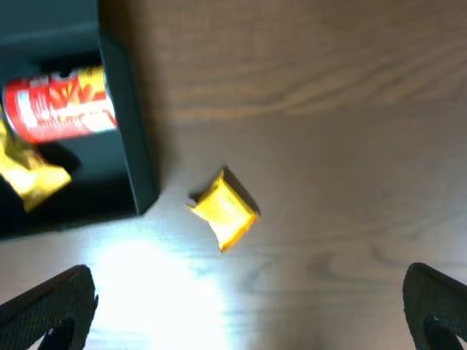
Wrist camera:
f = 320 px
**Question:** vertical offset, wrist-cam image, gripper line to the box at (7,38)
[centimetres] Count down as positive.
**Answer:** -6.2

**Question:** What is the forward (approach-axis) distance from the jaw tips to the yellow packet at (35,178) (centimetres)?
**Answer:** 23.2

**Question:** I need to center on the red can at (57,107). Shift left or right?
**Answer:** left

